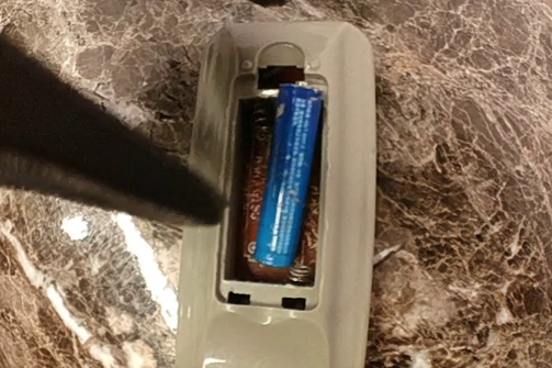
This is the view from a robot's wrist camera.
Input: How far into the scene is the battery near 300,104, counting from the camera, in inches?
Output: About 3.4 inches from the camera.
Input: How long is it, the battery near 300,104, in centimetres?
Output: Around 4.3 centimetres, longest side.
